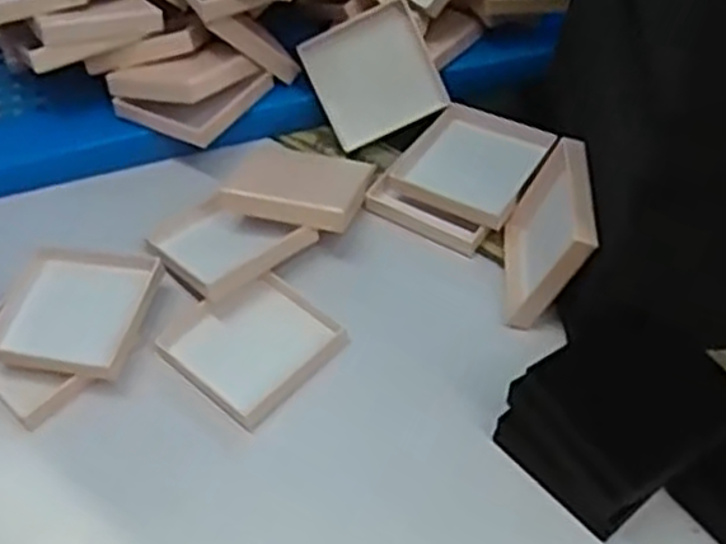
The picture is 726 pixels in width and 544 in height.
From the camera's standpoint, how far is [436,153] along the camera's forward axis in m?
0.545

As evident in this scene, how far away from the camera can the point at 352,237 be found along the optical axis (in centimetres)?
52.4

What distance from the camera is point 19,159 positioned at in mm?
571

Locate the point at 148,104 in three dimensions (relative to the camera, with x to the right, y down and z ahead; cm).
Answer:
(-14.0, -10.9, 56.4)

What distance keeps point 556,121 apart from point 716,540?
0.256m

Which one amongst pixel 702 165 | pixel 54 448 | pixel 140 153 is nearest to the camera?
pixel 702 165

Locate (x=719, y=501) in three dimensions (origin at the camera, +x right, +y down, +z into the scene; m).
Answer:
(0.164, 0.106, 0.401)

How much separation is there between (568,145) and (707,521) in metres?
0.200

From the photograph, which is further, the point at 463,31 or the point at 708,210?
the point at 463,31

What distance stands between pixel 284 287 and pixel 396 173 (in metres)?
0.106

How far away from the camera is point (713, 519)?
39.9 cm

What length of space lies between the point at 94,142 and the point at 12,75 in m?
0.092

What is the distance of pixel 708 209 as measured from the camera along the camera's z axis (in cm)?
41.4

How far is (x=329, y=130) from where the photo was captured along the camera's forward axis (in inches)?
22.76

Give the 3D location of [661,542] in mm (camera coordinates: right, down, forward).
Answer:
(137, 124, 400)

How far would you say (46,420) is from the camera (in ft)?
1.507

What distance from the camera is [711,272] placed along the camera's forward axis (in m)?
0.419

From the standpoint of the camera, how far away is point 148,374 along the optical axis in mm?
473

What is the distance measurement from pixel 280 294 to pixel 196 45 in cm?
18.4

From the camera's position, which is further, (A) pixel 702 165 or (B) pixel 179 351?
(B) pixel 179 351

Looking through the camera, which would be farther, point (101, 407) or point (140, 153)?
point (140, 153)

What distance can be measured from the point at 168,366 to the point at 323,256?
0.366 ft

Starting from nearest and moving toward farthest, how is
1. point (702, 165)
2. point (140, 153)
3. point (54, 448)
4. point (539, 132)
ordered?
point (702, 165) < point (54, 448) < point (539, 132) < point (140, 153)
